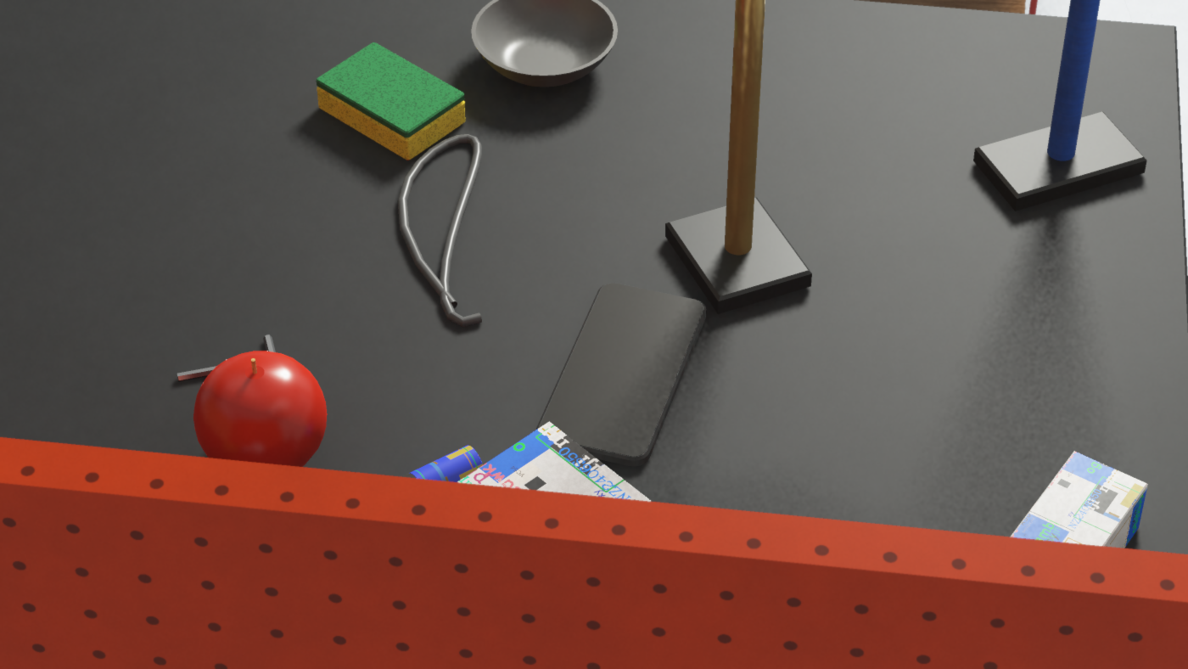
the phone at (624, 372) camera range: 1.59 meters
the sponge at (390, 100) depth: 1.75 meters
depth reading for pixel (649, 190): 1.73 meters
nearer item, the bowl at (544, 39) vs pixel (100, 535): pixel (100, 535)
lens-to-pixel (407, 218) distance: 1.70 meters
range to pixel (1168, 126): 1.77 meters
